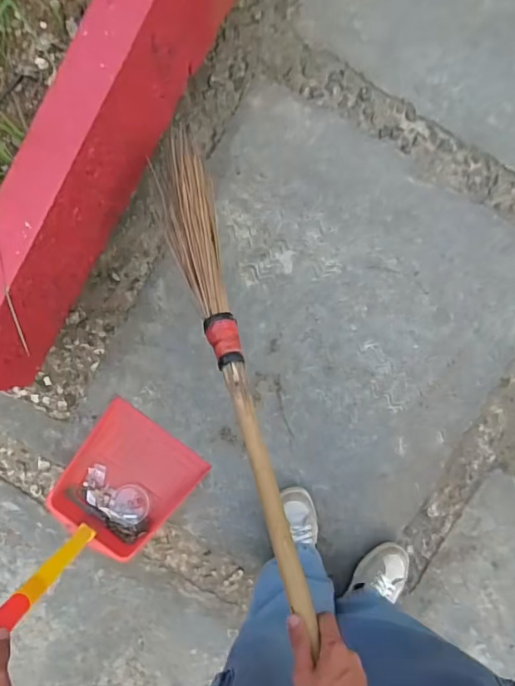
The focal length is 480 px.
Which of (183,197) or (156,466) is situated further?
(156,466)

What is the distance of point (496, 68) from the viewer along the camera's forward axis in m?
1.14

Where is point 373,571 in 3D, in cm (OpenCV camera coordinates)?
(25.8, 51.1, 102.2)

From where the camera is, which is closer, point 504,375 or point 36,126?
point 36,126

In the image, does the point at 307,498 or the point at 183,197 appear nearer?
the point at 183,197

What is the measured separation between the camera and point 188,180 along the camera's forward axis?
0.79 m

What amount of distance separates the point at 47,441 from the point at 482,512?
1.05 meters

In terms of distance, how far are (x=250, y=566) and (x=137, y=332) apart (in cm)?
62.4

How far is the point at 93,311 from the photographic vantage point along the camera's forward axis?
43.73 inches

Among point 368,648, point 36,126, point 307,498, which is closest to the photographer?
point 36,126

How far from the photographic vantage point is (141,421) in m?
1.09

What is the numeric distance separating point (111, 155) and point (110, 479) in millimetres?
684

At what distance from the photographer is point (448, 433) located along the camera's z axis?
111.9 cm

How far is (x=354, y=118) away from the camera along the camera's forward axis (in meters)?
1.15

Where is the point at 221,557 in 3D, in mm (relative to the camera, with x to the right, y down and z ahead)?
(-88, 523, 1100)

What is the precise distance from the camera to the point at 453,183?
114.5cm

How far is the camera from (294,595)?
0.54 meters

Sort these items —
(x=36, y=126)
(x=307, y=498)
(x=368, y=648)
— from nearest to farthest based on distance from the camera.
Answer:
(x=36, y=126) → (x=368, y=648) → (x=307, y=498)

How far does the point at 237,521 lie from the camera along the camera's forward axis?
43.40 inches

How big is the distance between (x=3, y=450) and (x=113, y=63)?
2.803 feet

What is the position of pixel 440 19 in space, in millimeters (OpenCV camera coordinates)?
(393, -694, 1162)

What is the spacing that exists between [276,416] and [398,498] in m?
0.35

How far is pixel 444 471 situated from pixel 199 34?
1.03m
